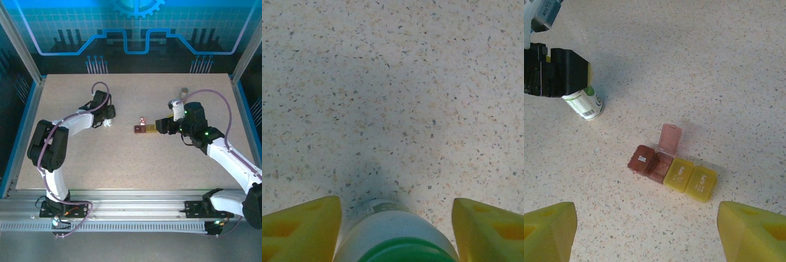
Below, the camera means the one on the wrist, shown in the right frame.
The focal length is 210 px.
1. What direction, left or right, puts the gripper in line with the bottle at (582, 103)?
left
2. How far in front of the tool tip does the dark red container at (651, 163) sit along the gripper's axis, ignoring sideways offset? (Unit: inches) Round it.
around 7 inches
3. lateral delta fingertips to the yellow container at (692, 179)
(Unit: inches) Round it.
right: 2 inches
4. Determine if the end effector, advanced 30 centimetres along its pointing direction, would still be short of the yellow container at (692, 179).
no
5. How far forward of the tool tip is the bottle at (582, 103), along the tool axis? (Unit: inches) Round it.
around 10 inches
